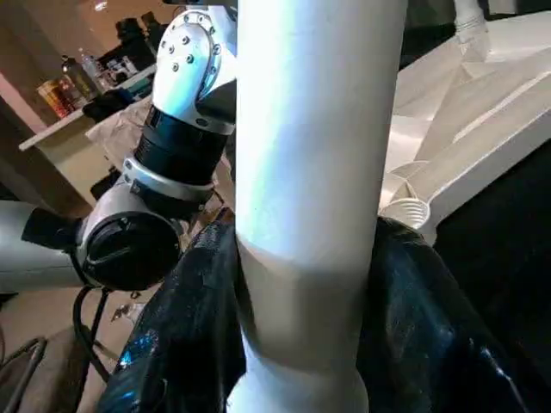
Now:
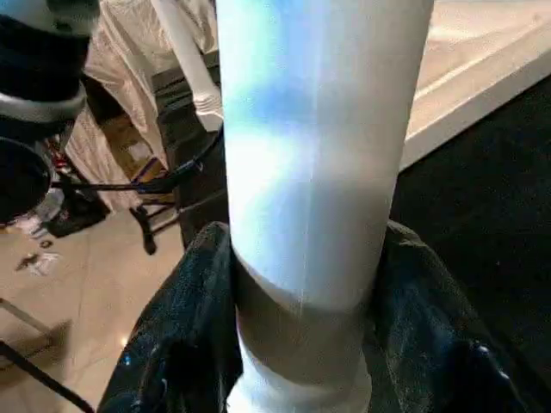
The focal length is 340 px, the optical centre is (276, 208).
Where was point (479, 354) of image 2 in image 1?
on the gripper
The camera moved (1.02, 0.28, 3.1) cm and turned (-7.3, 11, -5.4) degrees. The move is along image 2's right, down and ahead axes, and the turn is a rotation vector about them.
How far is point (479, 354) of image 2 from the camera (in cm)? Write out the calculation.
In image 1: it moves with the camera, so can't triangulate
Depth ≈ 5.7 cm
